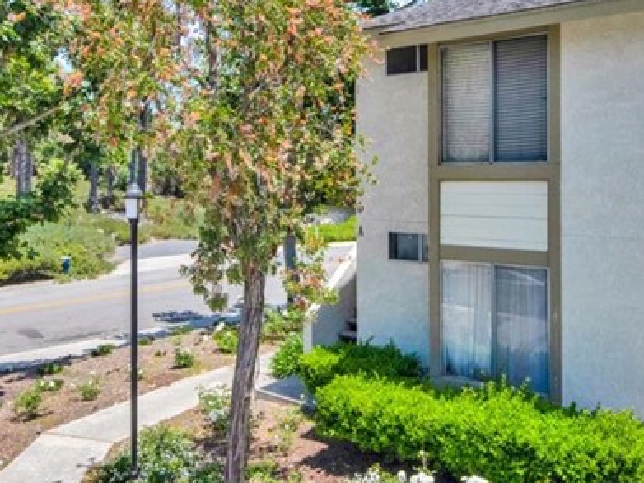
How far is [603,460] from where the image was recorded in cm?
754

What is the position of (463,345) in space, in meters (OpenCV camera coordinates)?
(2.03, 1.41, 10.29)

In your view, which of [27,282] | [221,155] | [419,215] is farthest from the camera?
[27,282]

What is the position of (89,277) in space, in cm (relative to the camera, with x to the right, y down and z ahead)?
(-959, 130, 2867)

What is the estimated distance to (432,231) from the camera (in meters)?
10.3

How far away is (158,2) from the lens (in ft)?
22.0

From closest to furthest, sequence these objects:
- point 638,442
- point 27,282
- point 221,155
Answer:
point 221,155 → point 638,442 → point 27,282

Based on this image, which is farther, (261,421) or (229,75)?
(261,421)

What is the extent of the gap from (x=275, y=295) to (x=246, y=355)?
47.8 ft

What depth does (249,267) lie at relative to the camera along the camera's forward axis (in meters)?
7.36

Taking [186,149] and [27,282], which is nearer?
[186,149]

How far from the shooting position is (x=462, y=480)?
8.31m

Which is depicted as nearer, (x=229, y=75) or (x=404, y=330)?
(x=229, y=75)

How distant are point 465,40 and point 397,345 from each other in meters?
4.76

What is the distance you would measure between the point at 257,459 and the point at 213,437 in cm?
102

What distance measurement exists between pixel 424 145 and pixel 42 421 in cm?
763

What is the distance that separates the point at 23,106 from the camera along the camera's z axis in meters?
12.1

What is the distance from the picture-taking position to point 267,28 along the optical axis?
21.8 ft

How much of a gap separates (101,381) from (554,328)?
28.0 ft

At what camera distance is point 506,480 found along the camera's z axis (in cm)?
796

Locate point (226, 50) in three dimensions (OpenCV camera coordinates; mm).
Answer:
(-988, -1992, 6884)

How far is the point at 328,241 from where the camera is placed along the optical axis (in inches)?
298

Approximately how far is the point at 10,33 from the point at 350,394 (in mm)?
7814
